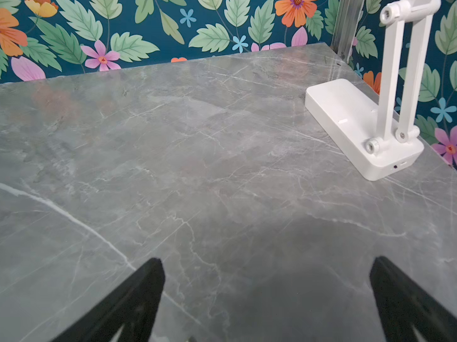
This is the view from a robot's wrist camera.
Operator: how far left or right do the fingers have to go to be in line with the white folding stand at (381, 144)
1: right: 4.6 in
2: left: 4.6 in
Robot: 1
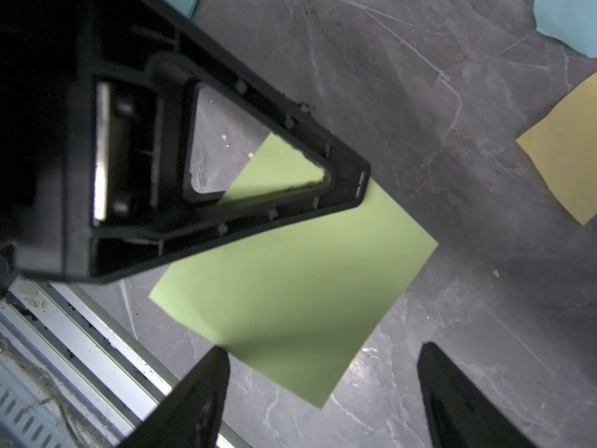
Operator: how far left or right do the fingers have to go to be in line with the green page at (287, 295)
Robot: Left: 0.4 in
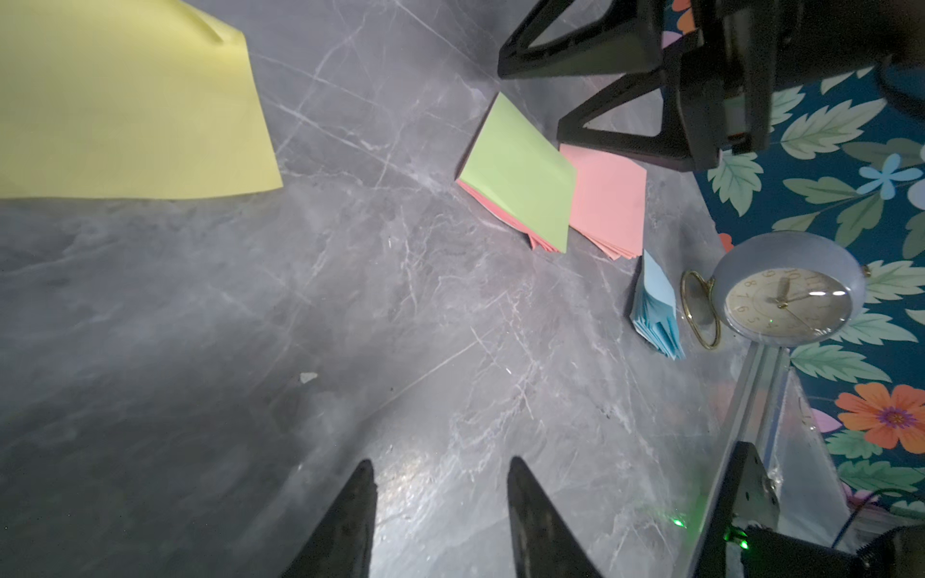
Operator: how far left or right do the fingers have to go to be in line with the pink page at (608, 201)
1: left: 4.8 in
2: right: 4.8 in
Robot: 2
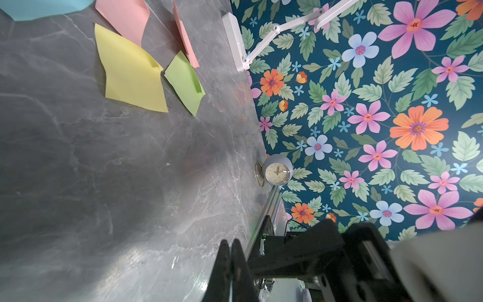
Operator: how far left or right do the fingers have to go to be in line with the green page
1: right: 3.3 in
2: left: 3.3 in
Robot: 2
